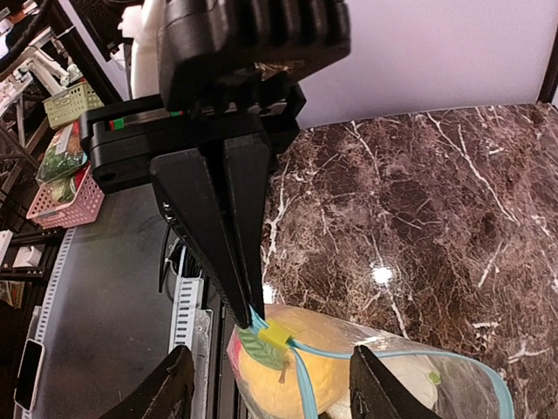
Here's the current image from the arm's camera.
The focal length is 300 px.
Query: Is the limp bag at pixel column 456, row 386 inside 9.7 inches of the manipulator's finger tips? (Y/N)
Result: N
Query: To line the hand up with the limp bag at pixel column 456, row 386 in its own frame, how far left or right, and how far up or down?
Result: right 8.8 inches, down 8.7 inches
